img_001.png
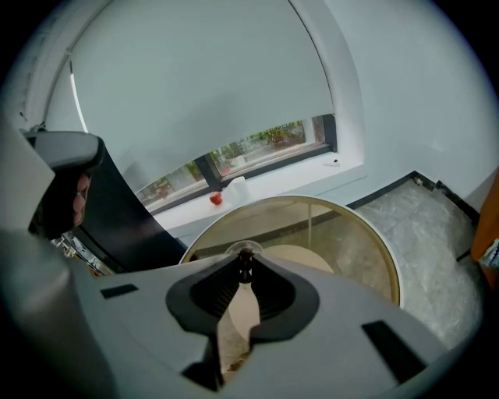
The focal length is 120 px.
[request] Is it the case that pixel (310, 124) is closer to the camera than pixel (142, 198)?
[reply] yes
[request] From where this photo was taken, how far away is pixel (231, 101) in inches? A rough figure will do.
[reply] 19
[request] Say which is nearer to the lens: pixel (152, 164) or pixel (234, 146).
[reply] pixel (152, 164)
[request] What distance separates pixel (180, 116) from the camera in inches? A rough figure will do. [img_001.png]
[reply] 20
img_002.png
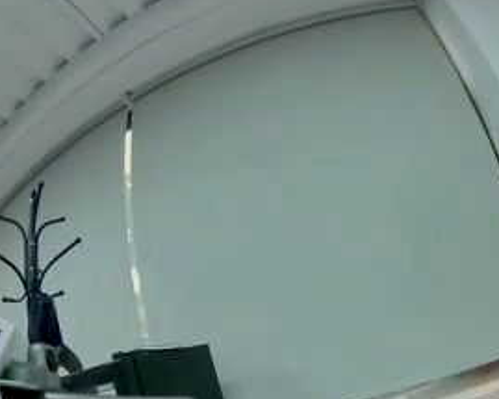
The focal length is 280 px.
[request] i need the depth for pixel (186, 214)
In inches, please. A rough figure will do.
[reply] 54
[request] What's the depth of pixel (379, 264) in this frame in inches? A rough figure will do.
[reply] 37
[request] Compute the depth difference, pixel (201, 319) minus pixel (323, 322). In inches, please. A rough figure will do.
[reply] 9
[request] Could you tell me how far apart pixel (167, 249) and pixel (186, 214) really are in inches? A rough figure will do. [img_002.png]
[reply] 7
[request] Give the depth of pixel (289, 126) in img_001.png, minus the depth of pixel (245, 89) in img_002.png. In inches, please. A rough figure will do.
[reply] -26
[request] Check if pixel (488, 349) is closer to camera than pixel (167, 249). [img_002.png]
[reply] yes
